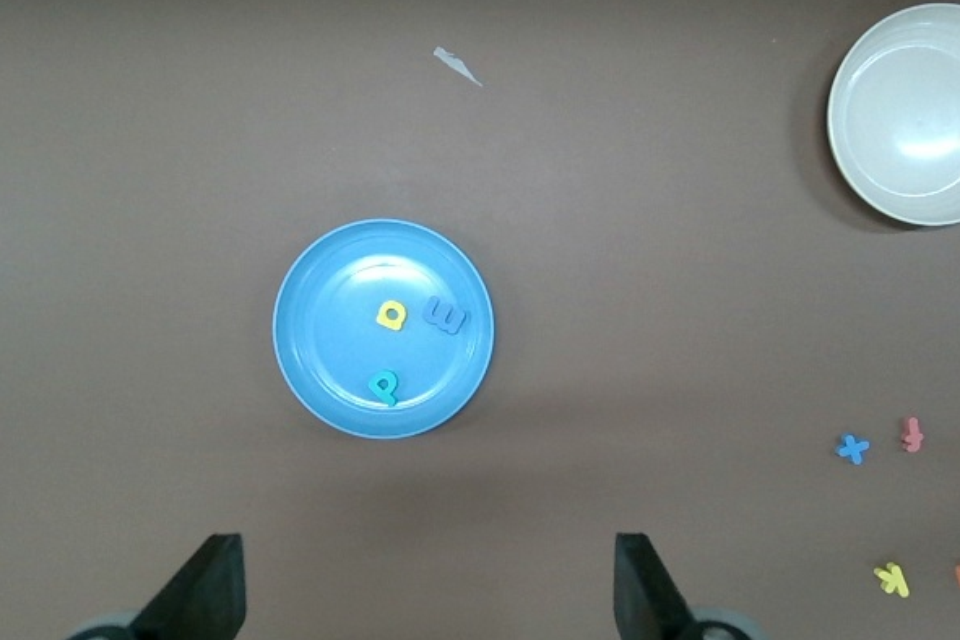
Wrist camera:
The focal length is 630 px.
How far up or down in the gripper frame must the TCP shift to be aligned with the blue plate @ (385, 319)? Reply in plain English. Should be 1.7 centimetres up.
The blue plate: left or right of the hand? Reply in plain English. Left for the blue plate.
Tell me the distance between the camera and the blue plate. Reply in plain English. 57.7 centimetres, roughly.
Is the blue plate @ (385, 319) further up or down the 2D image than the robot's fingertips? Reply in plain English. The blue plate @ (385, 319) is further up in the 2D image.
